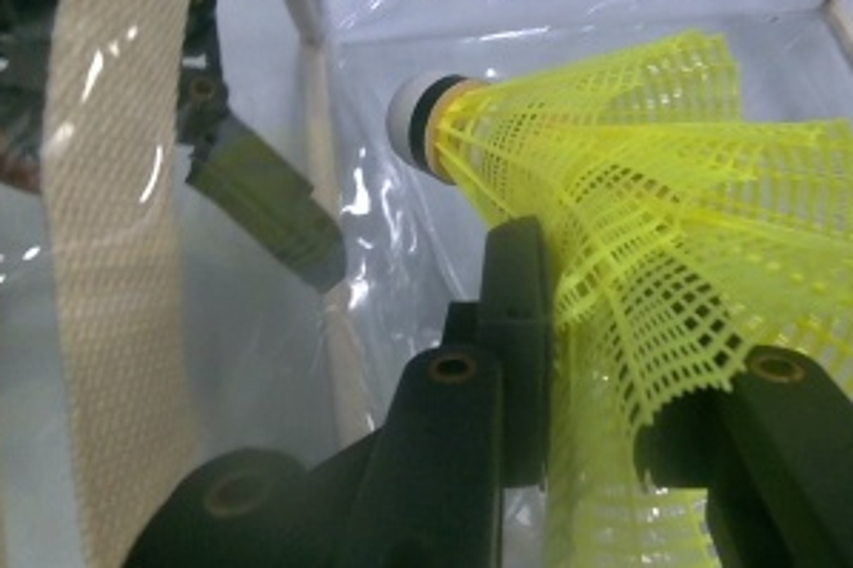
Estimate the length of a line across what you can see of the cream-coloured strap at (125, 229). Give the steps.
True span ~ 1.9 cm
Endpoints: (48, 228), (174, 230)
Span in the image = sqrt((174 - 48)**2 + (230 - 228)**2) = 126 px
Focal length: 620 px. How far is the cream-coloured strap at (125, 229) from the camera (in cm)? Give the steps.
Distance from the camera = focal length * true span / span in the image = 620 * 1.9 / 126 = 9.3 cm
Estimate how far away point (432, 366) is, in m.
0.071
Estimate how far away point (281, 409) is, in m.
0.206
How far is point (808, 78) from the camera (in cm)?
27.8
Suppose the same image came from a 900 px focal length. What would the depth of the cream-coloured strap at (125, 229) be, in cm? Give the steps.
Distance from the camera = focal length * true span / span in the image = 900 * 1.9 / 126 = 13.6 cm
